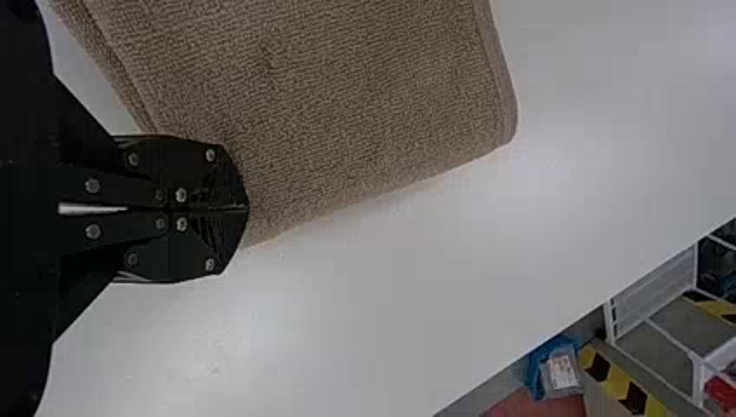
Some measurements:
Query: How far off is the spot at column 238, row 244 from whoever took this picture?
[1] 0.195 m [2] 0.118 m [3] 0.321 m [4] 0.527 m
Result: [1]
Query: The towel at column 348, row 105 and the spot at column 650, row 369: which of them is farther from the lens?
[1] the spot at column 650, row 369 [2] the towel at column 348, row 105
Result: [1]
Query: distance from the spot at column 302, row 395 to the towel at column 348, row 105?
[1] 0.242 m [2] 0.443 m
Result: [1]
